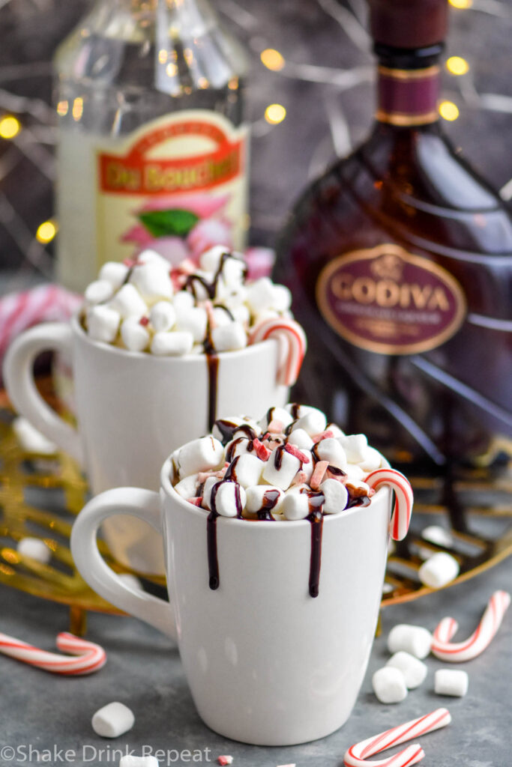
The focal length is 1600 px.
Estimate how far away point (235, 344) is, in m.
0.713
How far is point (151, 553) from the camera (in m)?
0.755
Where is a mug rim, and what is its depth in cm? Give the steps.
Pixel: (261, 523)
Endpoints: (162, 488), (381, 498)
Size in pixels = sqrt((381 - 162)^2 + (498 - 488)^2) = 219 px
True size ≈ 8.6 cm
Depth = focal length * true size / size in pixels = 1600 * 8.6 / 219 = 62.8 cm
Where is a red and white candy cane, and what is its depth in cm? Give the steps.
Pixel: (400, 499)
Endpoints: (385, 469), (406, 535)
Size in pixels = sqrt((406 - 385)^2 + (535 - 469)^2) = 69 px
True size ≈ 2.8 cm
Depth = focal length * true size / size in pixels = 1600 * 2.8 / 69 = 64.9 cm
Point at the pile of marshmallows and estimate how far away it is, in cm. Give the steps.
Pixel: (266, 473)
Endpoints: (172, 470), (383, 459)
Size in pixels = sqrt((383 - 172)^2 + (470 - 459)^2) = 211 px
True size ≈ 8.4 cm
Depth = focal length * true size / size in pixels = 1600 * 8.4 / 211 = 63.7 cm
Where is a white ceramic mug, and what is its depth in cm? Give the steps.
Pixel: (256, 608)
Endpoints: (81, 511), (363, 670)
Size in pixels = sqrt((363 - 81)^2 + (670 - 511)^2) = 324 px
True size ≈ 13.0 cm
Depth = focal length * true size / size in pixels = 1600 * 13.0 / 324 = 64.2 cm
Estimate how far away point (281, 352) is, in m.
0.730
